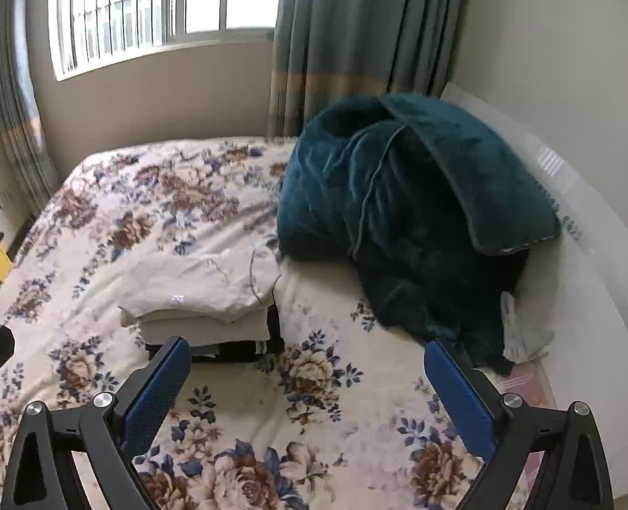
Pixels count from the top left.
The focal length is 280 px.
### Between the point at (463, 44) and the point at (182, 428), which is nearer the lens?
the point at (182, 428)

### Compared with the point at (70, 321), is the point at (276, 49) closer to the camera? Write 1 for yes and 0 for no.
0

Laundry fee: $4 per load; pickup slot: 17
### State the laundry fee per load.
$4 per load

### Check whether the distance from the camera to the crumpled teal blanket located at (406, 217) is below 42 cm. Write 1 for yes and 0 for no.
0

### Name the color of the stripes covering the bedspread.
The bedspread isn't striped; it has a floral pattern.

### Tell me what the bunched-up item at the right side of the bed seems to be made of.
Soft, plush fabric

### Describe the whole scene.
A bed with a floral cover sits in a room below a window with curtains on either side. A small stack of folded fabric lies near the middle of the bed, and a bunched-up teal blanket is piled toward the right by a pale headboard-like panel. Two dark gripper fingers with blue pads reach in from the bottom of the view.

